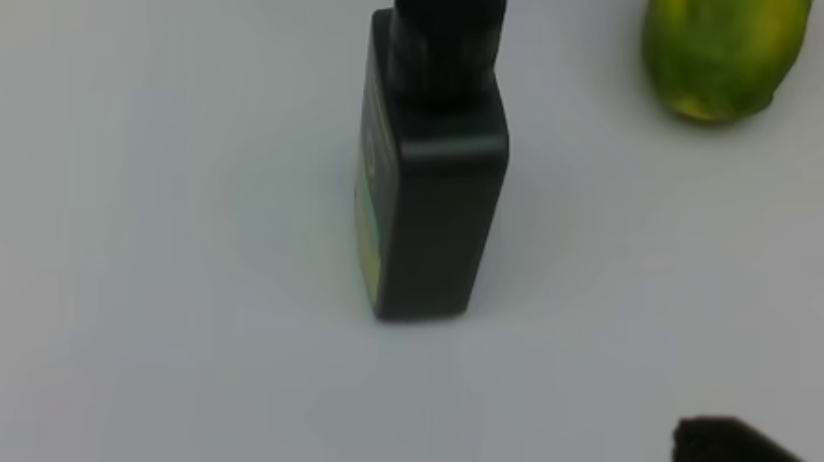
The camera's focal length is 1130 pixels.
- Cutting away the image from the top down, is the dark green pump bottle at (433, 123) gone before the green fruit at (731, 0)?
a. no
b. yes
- a.
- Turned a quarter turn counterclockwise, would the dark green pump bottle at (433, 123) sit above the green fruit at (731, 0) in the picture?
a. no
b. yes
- a.
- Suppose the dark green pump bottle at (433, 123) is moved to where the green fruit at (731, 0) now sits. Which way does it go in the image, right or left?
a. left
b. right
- b.
